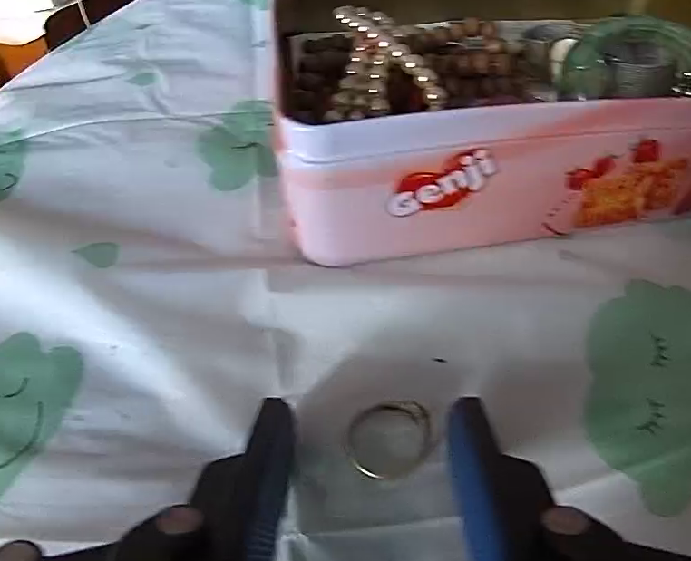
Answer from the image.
> Pick the nearer of the point at (247,224) and the point at (398,129).
Options: the point at (398,129) | the point at (247,224)
the point at (398,129)
> Pick the nearer of the point at (341,236) and the point at (433,431).
Options: the point at (433,431) | the point at (341,236)
the point at (433,431)
> Pick the nearer of the point at (577,165) and the point at (157,40).
Options: the point at (157,40) | the point at (577,165)
the point at (577,165)
